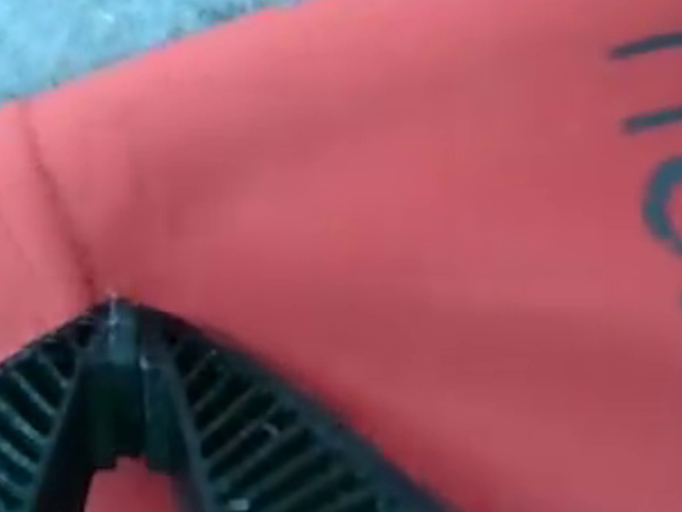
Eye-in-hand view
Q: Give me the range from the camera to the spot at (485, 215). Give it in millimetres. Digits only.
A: 117
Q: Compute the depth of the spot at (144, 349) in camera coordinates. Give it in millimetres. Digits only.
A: 118
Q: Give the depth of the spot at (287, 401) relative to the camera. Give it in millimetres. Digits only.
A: 109
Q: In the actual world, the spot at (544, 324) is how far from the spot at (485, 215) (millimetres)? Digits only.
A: 13
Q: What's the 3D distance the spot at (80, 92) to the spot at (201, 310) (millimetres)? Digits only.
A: 30
